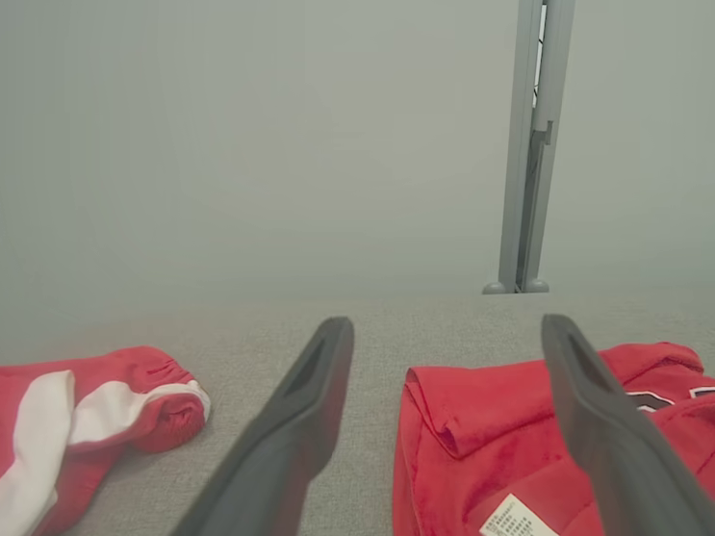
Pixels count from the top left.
Next: depth of the point at (28,224) minus depth of the point at (47,403). I need it in centimeters. Round it.

roughly 50 centimetres

Tell me the depth offset from the point at (514,520) to the point at (194,82). I need it in centimeters. Round it.

roughly 48 centimetres

Please determine how far apart the point at (194,82) and the point at (47,403) are. I need it in centimeters. Round it.

roughly 51 centimetres

how far away is the point at (340,290) from the point at (677,392)
I need it in centimeters. Round it.

roughly 58 centimetres

